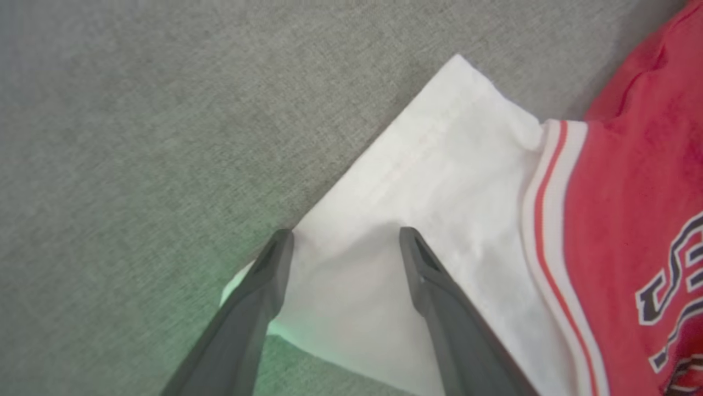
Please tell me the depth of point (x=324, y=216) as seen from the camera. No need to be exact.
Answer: 0.12 m
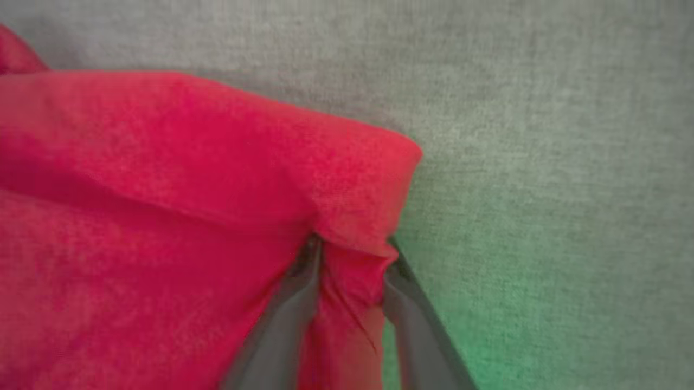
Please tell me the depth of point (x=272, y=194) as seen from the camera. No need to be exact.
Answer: 0.09 m
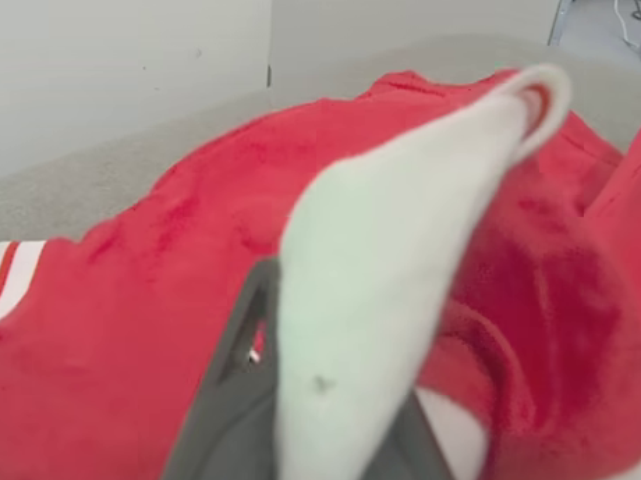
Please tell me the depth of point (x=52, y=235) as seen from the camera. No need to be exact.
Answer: 0.30 m
